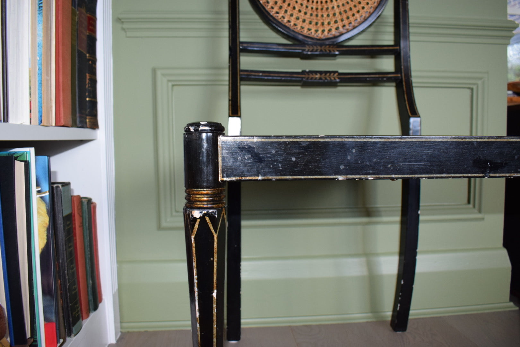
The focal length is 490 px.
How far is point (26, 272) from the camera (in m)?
0.664
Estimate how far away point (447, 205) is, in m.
1.086
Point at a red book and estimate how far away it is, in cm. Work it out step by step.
Pixel: (79, 255)
Edges: (75, 195), (84, 319)
Apparent size = √((84 - 75)² + (319 - 195)²) = 124 px
Physical size ≈ 21.0 cm
Distance from the camera = focal length × physical size / apparent size = 490 × 21.0 / 124 = 83.0 cm
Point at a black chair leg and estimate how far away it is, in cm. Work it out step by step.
Pixel: (234, 262)
Edges: (233, 340), (234, 182)
Apparent size = √((234 - 233)² + (340 - 182)²) = 158 px
Physical size ≈ 28.4 cm
Distance from the camera = focal length × physical size / apparent size = 490 × 28.4 / 158 = 88.1 cm
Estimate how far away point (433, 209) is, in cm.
108.1
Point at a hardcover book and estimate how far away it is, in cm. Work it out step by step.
Pixel: (67, 256)
Edges: (60, 182), (73, 335)
Apparent size = √((73 - 60)² + (335 - 182)²) = 154 px
Physical size ≈ 24.0 cm
Distance from the camera = focal length × physical size / apparent size = 490 × 24.0 / 154 = 76.4 cm
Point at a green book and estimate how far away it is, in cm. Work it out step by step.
Pixel: (89, 253)
Edges: (85, 198), (93, 311)
Apparent size = √((93 - 85)² + (311 - 198)²) = 113 px
Physical size ≈ 20.0 cm
Distance from the camera = focal length × physical size / apparent size = 490 × 20.0 / 113 = 86.7 cm
